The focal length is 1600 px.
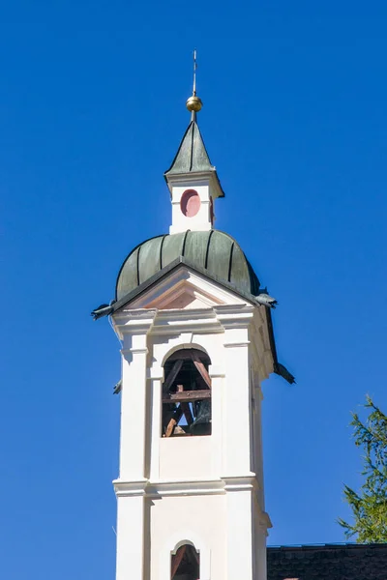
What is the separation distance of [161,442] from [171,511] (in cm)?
116

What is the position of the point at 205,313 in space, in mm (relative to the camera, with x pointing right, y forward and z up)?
(196, 25859, -383)

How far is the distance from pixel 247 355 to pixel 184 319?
123cm

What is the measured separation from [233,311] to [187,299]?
867mm

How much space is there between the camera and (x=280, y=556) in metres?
26.0

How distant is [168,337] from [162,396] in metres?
0.99

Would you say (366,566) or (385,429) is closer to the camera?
(366,566)

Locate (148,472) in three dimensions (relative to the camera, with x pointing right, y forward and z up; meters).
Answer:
(-0.70, 24.88, -2.84)

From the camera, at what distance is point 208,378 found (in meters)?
25.7

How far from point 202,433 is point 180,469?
87 cm

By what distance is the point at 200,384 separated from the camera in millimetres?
26328

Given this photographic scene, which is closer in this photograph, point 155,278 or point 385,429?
point 155,278

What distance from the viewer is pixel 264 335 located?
26.7 m

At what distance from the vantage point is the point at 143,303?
1023 inches

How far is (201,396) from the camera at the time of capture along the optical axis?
84.3 feet

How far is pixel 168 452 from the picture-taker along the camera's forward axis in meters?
25.0

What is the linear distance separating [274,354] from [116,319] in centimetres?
318

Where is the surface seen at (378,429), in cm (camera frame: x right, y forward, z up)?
(431, 3719, -325)

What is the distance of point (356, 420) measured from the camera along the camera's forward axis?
37.2 m

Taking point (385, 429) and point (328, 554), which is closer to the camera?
point (328, 554)

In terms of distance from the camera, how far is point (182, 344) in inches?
1017
